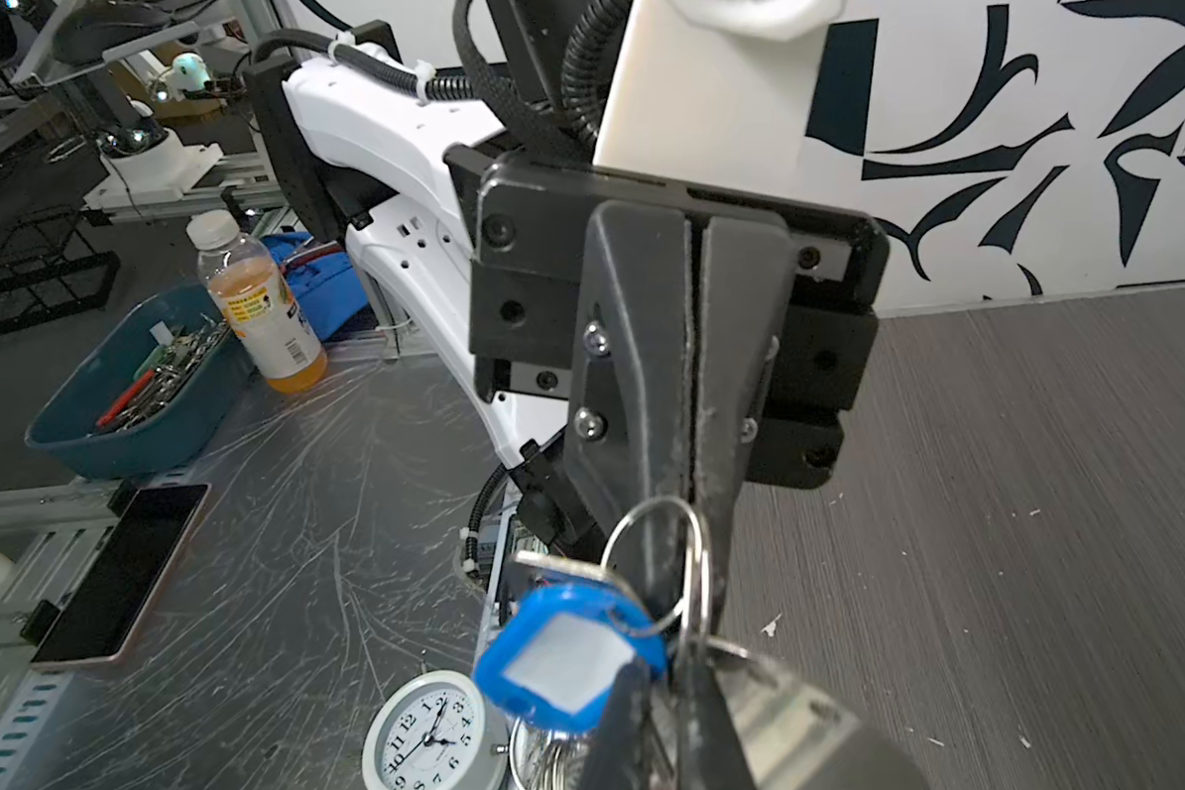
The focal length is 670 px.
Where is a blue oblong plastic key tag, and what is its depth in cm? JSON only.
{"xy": [548, 664], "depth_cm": 8.9}
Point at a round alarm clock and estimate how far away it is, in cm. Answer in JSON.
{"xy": [436, 738], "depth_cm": 43.6}
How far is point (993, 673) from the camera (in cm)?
47.6
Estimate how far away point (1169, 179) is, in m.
0.730
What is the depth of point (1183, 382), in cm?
64.5
